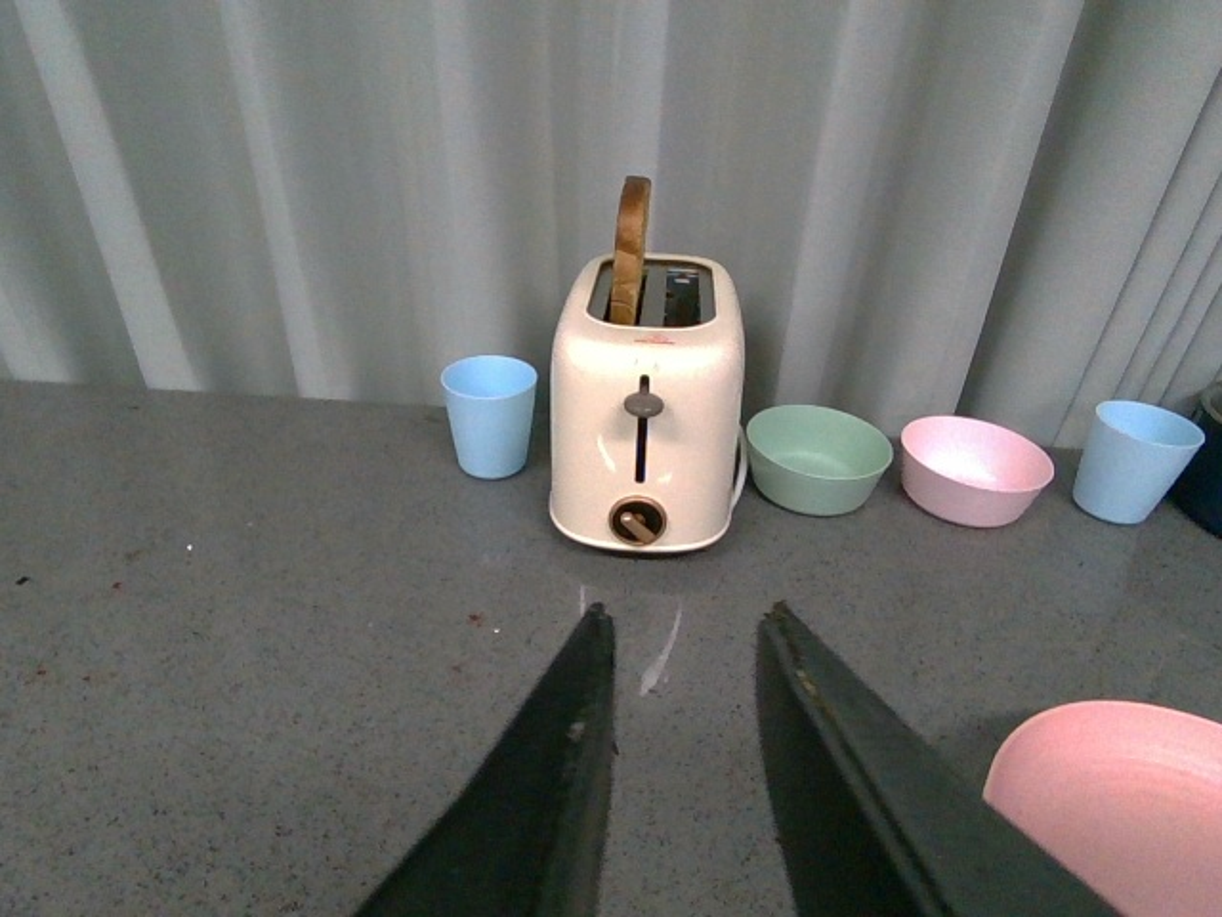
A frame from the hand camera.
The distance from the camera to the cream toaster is 469 mm.
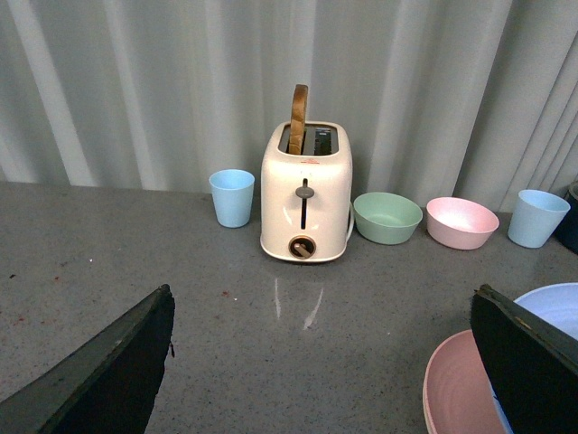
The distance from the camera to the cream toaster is 476 mm.
